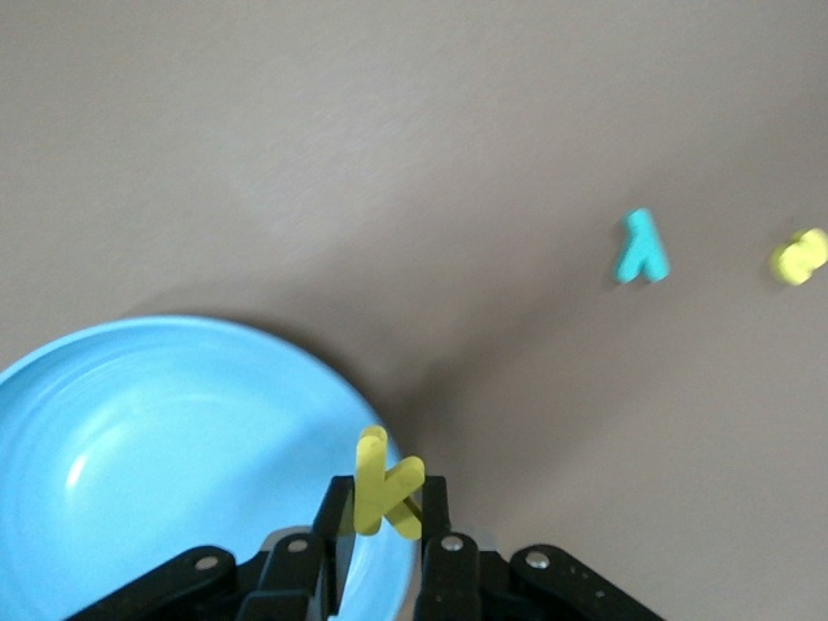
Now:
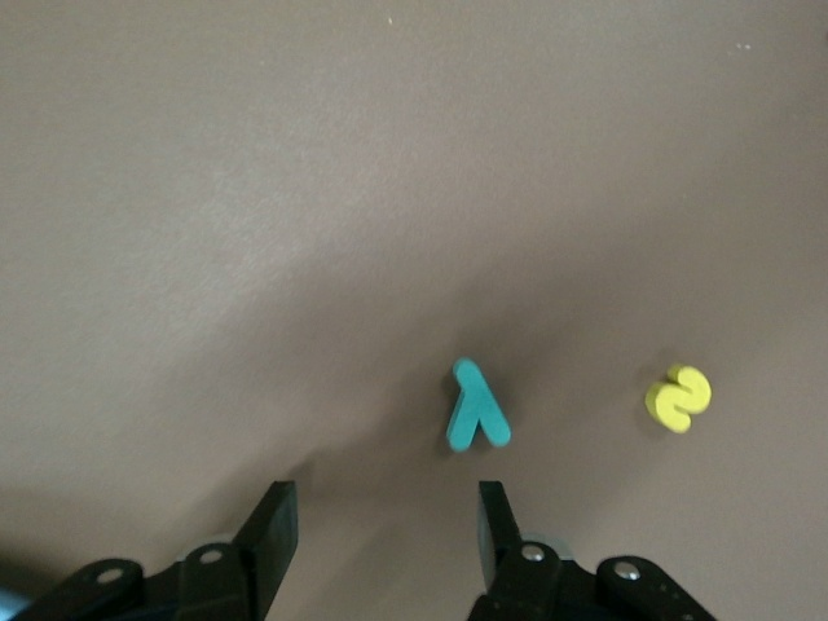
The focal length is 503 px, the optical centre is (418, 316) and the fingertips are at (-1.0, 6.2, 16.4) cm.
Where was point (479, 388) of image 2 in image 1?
[647, 232]
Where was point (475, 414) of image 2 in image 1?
[641, 253]
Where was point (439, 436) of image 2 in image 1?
[607, 271]
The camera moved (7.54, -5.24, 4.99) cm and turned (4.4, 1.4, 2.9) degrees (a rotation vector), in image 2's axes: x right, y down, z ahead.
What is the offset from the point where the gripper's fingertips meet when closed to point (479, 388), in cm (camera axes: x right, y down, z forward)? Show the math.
In image 1: (647, 232)
Lens distortion: small
With the camera's turn undone = (647, 232) rotated by (-4.4, -1.4, -2.9) degrees = (627, 261)
Disparity in x = 627 - 479 = 148 px
Pixels from centre = 627 - 418 = 209 px
Depth = (focal length · move right - pixels from centre · move ahead) / disparity = (503 · 7.54 - 209 · 4.99) / 148 = (3792.62 - 1042.91) / 148 = 2749.71 / 148 = 18.6 cm
Right of the camera = (x - centre x) · depth / focal length = (479 - 418) · 18.6 / 503 = 2.3 cm
Down from the camera = (y - centre y) · depth / focal length = (388 - 316) · 18.6 / 503 = 2.7 cm
From the fingertips = (right, down, depth) - fingertips = (2.3, 2.7, 18.6) - (-1.0, 6.2, 16.4) = (3.3, -3.5, 2.2) cm
Would the fingertips close on that exact spot? no
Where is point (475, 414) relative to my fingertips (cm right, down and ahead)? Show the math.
In image 1: (641, 253)
Lens distortion: small
With the camera's turn undone = (641, 253) rotated by (-4.4, -1.4, -2.9) degrees = (622, 282)
Disparity in x = 622 - 475 = 147 px
Pixels from centre = 622 - 418 = 204 px
Depth = (focal length · move right - pixels from centre · move ahead) / disparity = (503 · 7.54 - 204 · 4.99) / 147 = (3792.62 - 1017.96) / 147 = 2774.66 / 147 = 18.9 cm
Right of the camera = (x - centre x) · depth / focal length = (475 - 418) · 18.9 / 503 = 2.1 cm
Down from the camera = (y - centre y) · depth / focal length = (414 - 316) · 18.9 / 503 = 3.7 cm
From the fingertips = (right, down, depth) - fingertips = (2.1, 3.7, 18.9) - (-1.0, 6.2, 16.4) = (3.1, -2.5, 2.5) cm
Would the fingertips close on that exact spot? no
